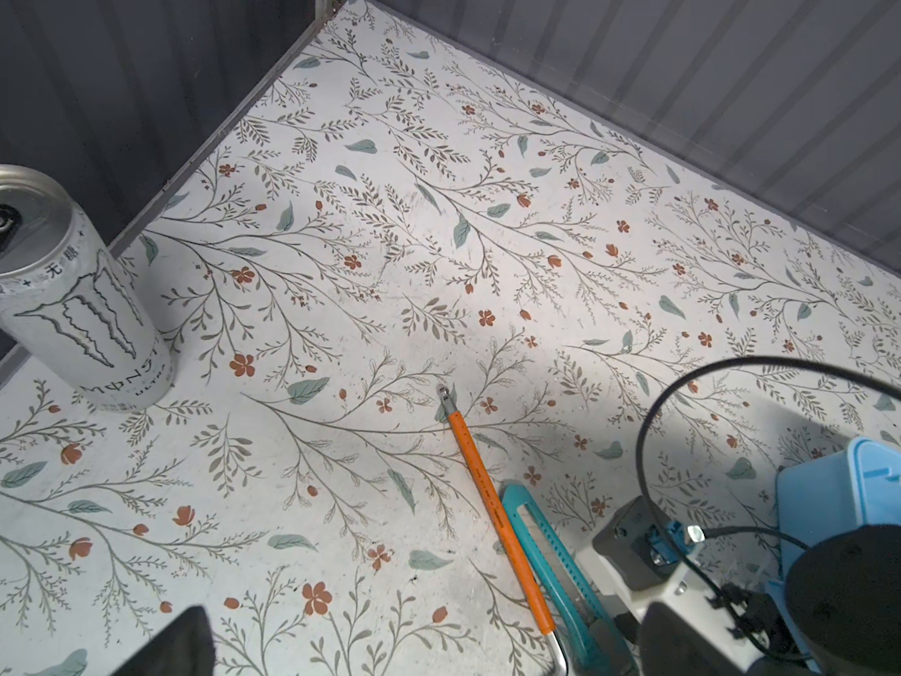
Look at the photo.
For the next grasp on the white energy drink can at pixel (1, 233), shift left or shift right? Tell me briefly. Answer: left
After a 60 millimeters push forward along its pointing axis, is the end effector still shy of the white energy drink can? Answer: yes
